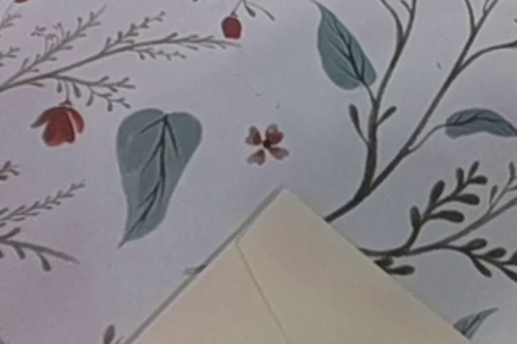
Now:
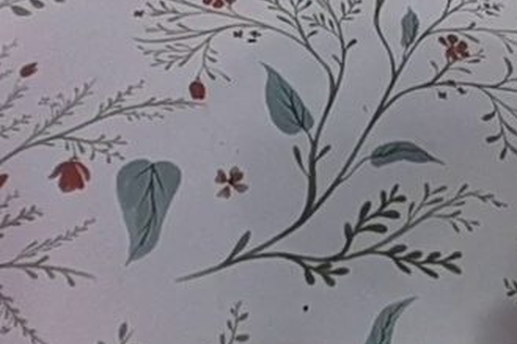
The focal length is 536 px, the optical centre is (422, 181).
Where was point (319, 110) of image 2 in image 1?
[383, 63]
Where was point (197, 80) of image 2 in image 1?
[232, 16]
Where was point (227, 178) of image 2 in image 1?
[261, 139]
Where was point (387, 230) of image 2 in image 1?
[464, 219]
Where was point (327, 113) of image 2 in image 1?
[393, 68]
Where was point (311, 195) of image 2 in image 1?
[370, 168]
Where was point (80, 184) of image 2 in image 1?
[71, 136]
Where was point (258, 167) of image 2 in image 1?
[303, 127]
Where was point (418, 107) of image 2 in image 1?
[502, 70]
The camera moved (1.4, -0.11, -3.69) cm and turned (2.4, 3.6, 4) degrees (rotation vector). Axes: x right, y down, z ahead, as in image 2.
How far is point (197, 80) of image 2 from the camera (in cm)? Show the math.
In image 1: (232, 16)
Lens distortion: too large to triangulate
Estimated depth ≈ 17.0 cm
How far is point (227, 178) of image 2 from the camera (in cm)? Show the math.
In image 1: (261, 139)
Lens distortion: too large to triangulate
Estimated depth ≈ 15.6 cm
